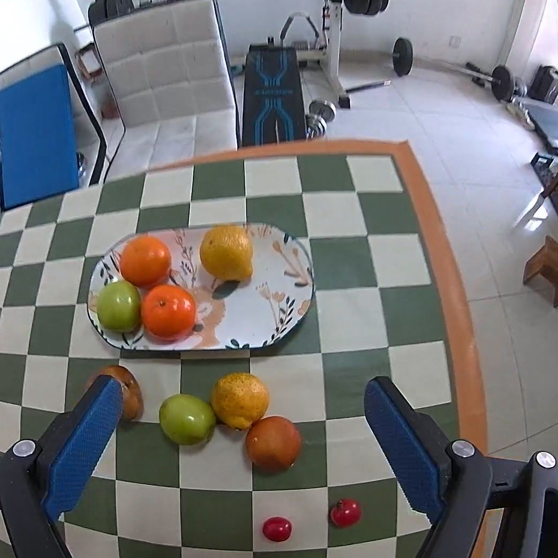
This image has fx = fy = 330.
Question: Check which of the yellow lemon near (239, 397) and the plate is farther from the camera.
Answer: The plate.

Question: The yellow lemon near (239, 397): how wide?
Answer: ~2.2 inches.

